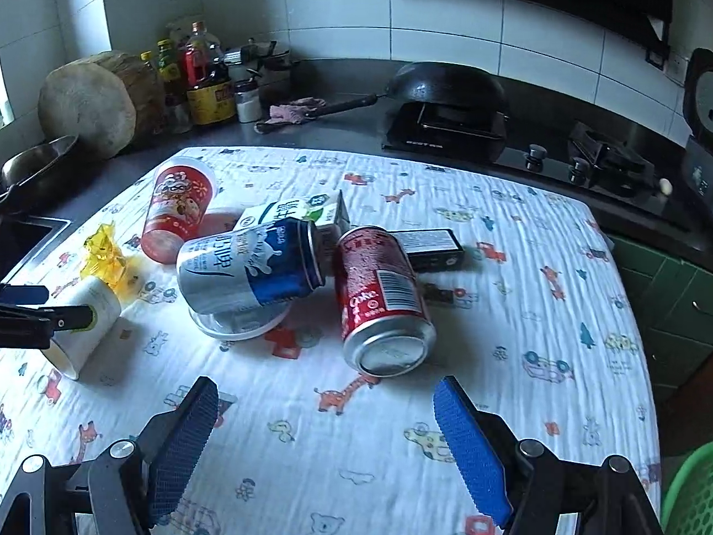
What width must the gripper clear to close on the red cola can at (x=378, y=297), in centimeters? 5.6 centimeters
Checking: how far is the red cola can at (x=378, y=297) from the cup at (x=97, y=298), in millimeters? 247 millimeters
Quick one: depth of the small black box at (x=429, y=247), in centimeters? 31.7 centimeters
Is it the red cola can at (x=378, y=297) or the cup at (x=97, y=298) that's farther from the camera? the cup
